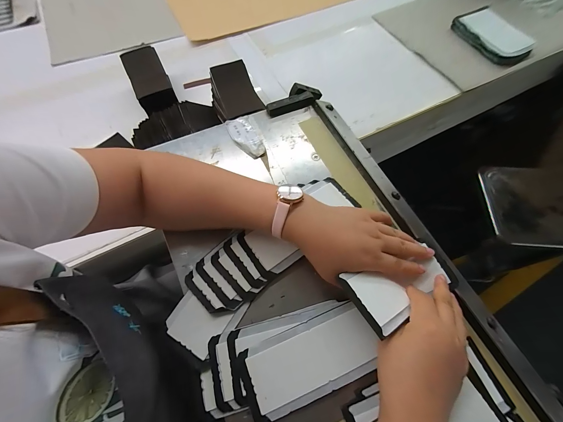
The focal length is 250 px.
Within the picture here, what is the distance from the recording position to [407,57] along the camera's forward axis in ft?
2.186

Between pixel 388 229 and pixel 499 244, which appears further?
pixel 499 244

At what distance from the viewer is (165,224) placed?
0.995ft

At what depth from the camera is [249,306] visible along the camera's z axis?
0.287m

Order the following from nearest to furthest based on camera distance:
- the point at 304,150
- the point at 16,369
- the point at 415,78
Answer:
the point at 16,369 → the point at 304,150 → the point at 415,78

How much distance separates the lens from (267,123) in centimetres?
40.0

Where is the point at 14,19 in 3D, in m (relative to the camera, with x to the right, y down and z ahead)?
(-0.734, -0.527, 0.684)

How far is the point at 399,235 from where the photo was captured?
0.971ft

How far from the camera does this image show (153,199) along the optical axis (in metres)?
0.282

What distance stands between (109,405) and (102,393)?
11 millimetres

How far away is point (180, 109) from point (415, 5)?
78.4 centimetres

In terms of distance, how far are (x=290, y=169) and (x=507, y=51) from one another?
0.744m

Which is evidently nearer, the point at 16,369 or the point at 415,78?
the point at 16,369

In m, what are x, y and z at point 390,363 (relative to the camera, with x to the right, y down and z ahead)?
(0.099, 0.139, 0.226)

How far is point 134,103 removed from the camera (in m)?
0.643

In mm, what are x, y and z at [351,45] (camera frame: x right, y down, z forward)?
(196, -461, 692)

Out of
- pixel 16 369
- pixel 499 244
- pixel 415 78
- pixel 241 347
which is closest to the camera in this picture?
pixel 16 369

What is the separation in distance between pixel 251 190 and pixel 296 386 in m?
0.208

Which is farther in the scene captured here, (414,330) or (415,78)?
(415,78)

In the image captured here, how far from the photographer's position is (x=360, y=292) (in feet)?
0.839

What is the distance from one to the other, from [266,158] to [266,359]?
26.0cm

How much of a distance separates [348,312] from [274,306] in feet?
0.281

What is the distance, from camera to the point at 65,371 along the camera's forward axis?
174mm
